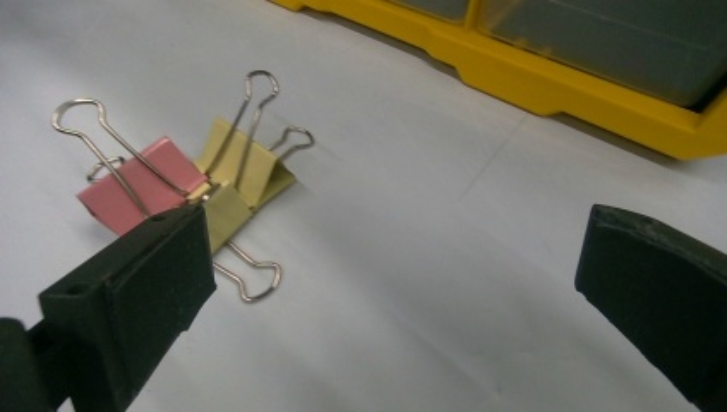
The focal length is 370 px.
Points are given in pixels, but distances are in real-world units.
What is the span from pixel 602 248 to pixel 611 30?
140 millimetres

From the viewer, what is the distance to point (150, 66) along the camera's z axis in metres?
0.228

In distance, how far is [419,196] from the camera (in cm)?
17.1

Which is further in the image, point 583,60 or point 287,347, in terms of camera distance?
point 583,60

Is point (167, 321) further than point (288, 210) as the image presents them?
No

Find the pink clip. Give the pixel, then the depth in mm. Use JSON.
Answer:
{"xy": [141, 194], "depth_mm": 150}

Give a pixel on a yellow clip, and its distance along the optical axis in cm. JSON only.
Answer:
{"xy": [244, 175], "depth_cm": 15.9}

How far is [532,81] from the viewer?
193 millimetres

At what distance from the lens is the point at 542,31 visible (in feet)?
0.612

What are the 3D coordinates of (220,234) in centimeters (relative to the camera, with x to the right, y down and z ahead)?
(-5.7, 1.1, 14.9)

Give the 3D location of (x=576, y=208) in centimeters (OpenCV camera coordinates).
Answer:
(9.7, 0.1, 16.8)

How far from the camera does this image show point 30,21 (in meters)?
0.257

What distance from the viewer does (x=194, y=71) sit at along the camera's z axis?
22.6 cm

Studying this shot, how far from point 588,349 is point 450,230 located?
6.5 centimetres

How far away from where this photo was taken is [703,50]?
153 mm

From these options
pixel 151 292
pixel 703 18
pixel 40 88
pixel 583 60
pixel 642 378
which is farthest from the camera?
pixel 40 88

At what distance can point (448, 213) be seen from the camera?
0.165m

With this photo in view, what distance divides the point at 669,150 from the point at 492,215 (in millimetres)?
94

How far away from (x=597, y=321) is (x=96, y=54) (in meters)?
0.307
